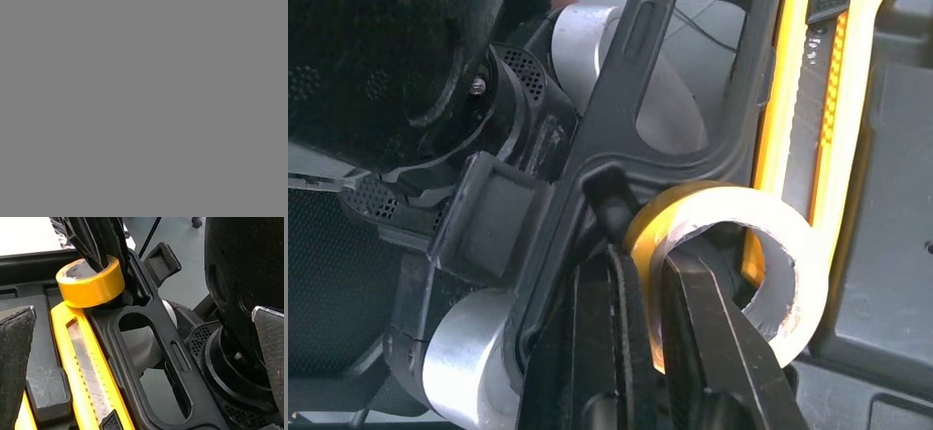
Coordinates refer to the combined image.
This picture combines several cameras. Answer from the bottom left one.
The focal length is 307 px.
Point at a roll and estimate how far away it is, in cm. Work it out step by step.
Pixel: (90, 281)
Opposite edges: (60, 290), (122, 273)
Size in the image = √((122 - 60)² + (290 - 273)²) = 64 px
Real size ≈ 4.5 cm
Depth = focal length · real size / size in the image = 307 · 4.5 / 64 = 21.6 cm
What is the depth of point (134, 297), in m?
0.249
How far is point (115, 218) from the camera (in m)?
0.205
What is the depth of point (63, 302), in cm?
23.3
